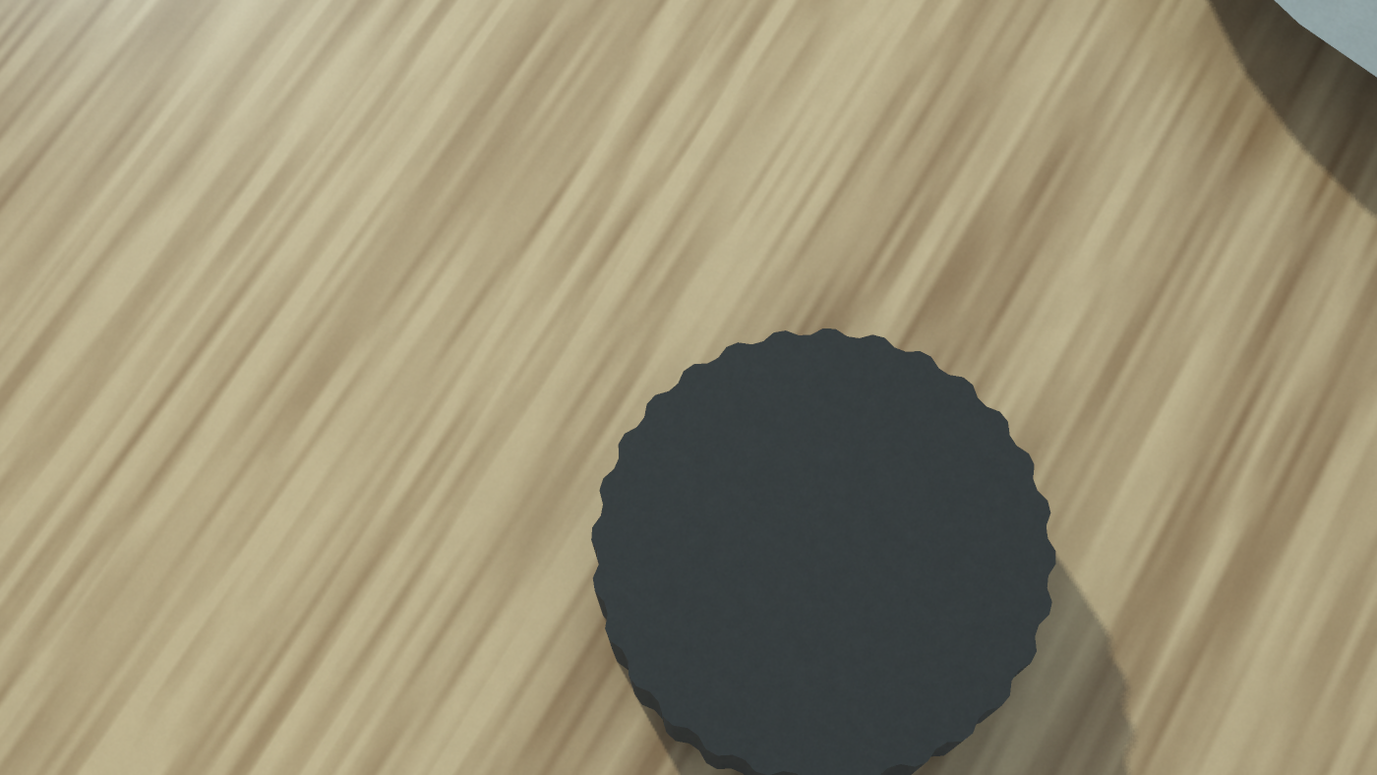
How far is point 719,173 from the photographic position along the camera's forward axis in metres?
0.236

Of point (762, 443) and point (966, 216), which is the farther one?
point (966, 216)

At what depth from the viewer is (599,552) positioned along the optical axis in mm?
202

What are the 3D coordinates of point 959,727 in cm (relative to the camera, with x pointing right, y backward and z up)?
(3.2, -19.5, -4.0)

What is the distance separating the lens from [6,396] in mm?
227

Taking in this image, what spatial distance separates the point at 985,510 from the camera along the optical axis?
20.3 centimetres

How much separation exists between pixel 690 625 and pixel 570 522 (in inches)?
1.13

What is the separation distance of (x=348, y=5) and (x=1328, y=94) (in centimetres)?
14.6

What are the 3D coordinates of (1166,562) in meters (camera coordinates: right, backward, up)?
(0.063, -0.217, -0.023)

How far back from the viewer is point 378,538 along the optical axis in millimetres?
220

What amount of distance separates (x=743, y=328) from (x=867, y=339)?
0.024 metres

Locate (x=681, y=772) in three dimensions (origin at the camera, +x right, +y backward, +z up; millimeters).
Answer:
(-1, -209, -49)

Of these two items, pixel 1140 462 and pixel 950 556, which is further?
pixel 1140 462

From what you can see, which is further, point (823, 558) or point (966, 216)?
point (966, 216)

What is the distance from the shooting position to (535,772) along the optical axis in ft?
0.688

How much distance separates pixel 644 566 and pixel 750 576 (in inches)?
0.52

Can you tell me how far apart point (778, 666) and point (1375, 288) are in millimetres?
103

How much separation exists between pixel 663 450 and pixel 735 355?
0.016 meters

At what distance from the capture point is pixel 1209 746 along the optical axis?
21.0 cm

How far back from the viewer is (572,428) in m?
0.224

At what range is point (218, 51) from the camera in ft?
0.800
